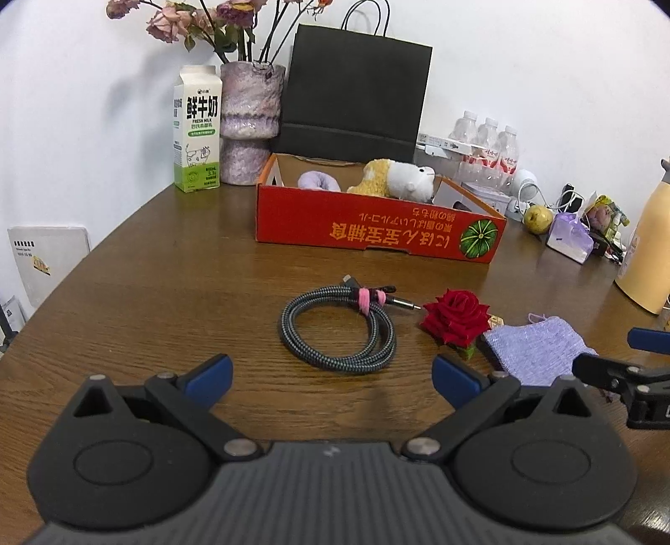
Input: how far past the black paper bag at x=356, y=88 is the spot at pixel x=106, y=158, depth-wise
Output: 102 mm.
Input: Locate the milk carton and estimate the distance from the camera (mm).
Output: x=197, y=134, 462 mm
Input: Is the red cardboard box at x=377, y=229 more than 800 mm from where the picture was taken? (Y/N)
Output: N
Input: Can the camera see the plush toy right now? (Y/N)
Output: Y
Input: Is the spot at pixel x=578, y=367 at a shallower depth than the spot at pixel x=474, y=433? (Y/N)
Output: N
